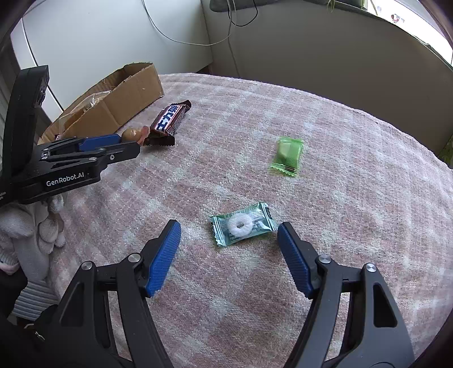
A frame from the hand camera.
Determine the physical width of the green candy near (x=286, y=156). Tell me briefly.

Maybe 2.3 cm.

